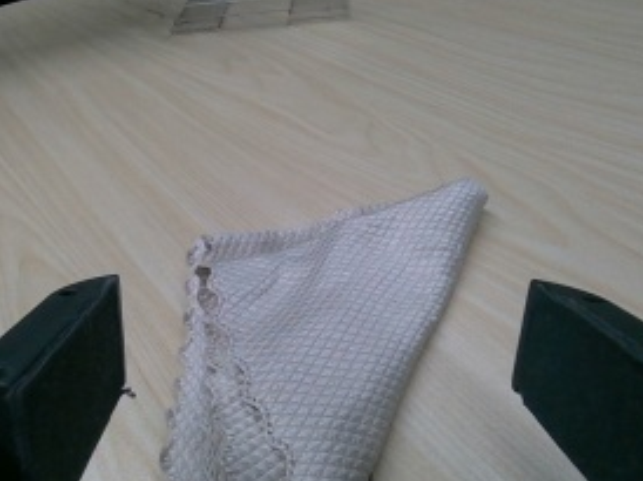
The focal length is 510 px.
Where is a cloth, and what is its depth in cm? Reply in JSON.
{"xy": [325, 360], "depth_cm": 14.4}
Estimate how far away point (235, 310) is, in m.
0.16
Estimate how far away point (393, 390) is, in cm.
14.5
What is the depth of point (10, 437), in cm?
6.3
